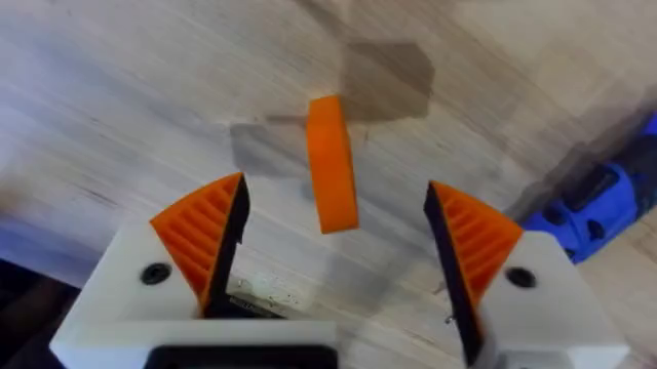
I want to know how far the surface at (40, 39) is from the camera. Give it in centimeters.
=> About 22.8 cm.
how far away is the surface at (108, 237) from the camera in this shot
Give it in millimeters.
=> About 304 mm.
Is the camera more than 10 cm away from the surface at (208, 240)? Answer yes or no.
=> Yes.
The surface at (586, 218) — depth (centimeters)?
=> About 25.0 cm.
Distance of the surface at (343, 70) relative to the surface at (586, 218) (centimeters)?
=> About 18.9 cm.
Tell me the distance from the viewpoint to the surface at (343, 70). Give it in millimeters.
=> About 237 mm.
